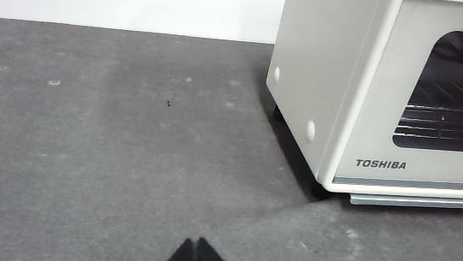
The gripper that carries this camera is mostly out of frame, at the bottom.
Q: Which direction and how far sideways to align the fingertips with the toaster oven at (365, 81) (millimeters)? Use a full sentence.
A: Lining my fingers up with the toaster oven at (365, 81) takes a sideways move of 111 mm to the right.
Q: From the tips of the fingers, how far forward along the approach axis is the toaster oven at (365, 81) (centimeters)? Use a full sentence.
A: The forward offset of the toaster oven at (365, 81) from the gripper's fingertips along the approach axis is 15.3 cm.
